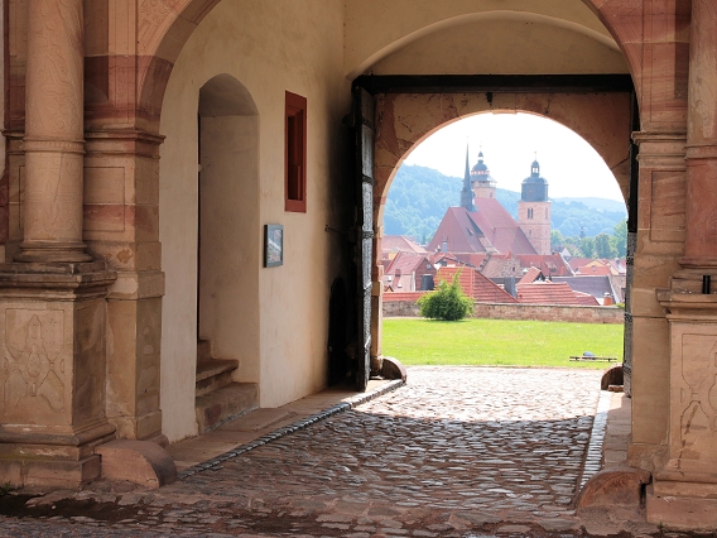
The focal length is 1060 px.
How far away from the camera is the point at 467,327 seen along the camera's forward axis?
28.7 m

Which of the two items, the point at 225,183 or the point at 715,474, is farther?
the point at 225,183

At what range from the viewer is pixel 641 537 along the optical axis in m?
4.98

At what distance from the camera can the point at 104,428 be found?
20.4ft

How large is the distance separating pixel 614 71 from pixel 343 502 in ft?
26.1

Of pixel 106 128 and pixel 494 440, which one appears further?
pixel 494 440

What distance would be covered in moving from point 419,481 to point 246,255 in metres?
3.33

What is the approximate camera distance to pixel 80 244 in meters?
6.18

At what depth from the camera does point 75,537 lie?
506 centimetres

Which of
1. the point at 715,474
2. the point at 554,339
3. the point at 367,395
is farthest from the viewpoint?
the point at 554,339

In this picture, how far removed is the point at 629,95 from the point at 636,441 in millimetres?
7317

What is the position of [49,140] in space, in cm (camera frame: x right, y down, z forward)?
(-176, -73, 606)

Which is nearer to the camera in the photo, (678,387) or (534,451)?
(678,387)

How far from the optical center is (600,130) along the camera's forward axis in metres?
12.4

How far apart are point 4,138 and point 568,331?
2252cm

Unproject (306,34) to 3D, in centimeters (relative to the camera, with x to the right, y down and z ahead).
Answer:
(-53, -235, 1068)

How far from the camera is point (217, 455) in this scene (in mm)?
7119

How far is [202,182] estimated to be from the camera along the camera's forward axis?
9334 millimetres

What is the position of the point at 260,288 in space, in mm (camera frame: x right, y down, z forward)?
(-858, 172, 9321)

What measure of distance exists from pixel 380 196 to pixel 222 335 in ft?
13.2

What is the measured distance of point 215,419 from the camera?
8.32m

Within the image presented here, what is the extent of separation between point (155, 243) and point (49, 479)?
154 cm

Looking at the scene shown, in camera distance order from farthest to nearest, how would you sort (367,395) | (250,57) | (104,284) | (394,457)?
(367,395)
(250,57)
(394,457)
(104,284)
